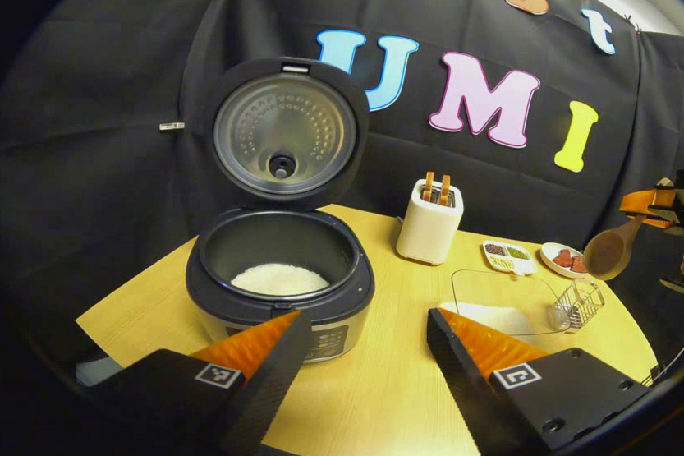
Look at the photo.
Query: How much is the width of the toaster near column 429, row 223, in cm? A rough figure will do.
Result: A gripper closing on the toaster near column 429, row 223 needs an opening of about 12 cm.
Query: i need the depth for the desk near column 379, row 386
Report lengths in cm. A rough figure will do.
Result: From the viewpoint of this photo, the desk near column 379, row 386 is 27 cm away.
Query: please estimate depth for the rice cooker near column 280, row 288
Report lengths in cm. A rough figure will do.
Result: The rice cooker near column 280, row 288 has a depth from the camera of 36 cm.
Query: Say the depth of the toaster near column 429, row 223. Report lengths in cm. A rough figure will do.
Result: The toaster near column 429, row 223 is at a depth of 56 cm.
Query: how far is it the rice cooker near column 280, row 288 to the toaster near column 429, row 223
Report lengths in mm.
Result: In the real scene, the rice cooker near column 280, row 288 and the toaster near column 429, row 223 are separated by 346 mm, point to point.
